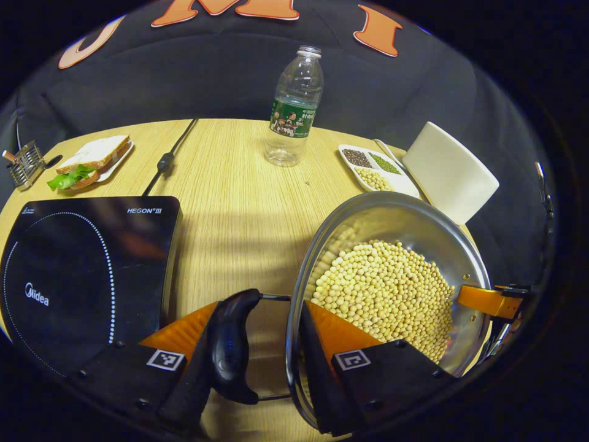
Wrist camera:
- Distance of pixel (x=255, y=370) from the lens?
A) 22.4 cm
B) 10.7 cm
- B
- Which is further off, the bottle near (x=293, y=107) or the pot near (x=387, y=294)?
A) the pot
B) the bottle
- B
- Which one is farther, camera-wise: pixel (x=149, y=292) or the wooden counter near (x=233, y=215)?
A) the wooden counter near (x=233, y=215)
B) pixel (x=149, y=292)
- A
